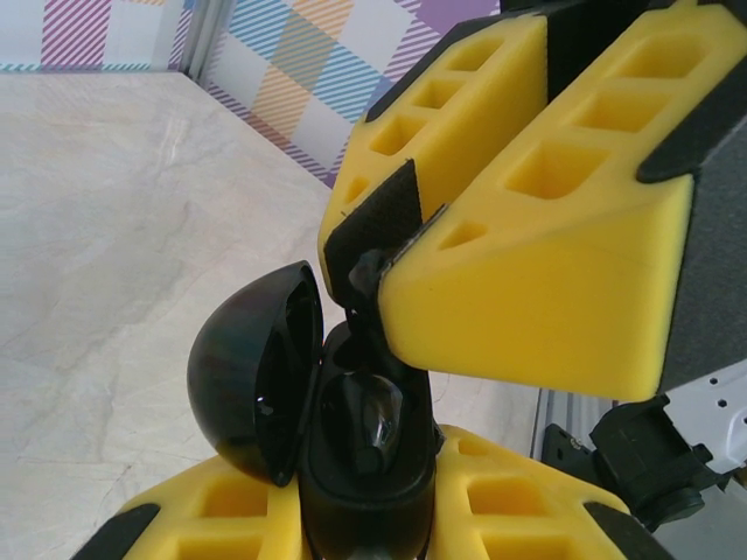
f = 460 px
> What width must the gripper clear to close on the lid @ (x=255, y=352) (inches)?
Roughly 0.8in
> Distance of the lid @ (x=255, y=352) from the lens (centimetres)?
Roughly 6.4cm
